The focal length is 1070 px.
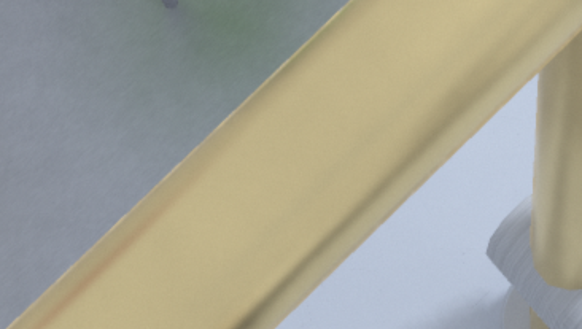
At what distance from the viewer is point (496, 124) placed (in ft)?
3.07

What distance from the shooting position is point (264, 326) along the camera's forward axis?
36.4 cm

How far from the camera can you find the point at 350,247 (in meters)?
0.37

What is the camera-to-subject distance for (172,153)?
189.4 centimetres

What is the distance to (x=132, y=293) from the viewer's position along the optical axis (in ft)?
1.14

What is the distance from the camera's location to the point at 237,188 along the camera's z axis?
1.153ft

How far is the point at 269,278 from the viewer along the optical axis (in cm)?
35.3

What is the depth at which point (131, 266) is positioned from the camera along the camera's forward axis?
352 millimetres

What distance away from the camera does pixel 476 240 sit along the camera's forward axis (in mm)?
886
